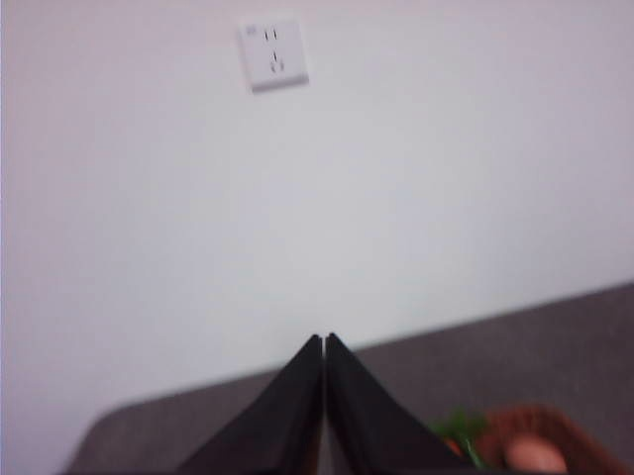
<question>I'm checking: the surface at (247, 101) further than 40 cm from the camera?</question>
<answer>Yes.</answer>
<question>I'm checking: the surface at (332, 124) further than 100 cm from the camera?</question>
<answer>No.</answer>
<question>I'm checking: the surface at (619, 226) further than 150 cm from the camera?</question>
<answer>No.</answer>
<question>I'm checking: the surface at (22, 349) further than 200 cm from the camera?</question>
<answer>No.</answer>
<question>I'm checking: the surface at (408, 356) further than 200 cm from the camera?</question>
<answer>No.</answer>
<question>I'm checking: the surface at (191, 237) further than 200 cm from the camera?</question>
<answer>No.</answer>
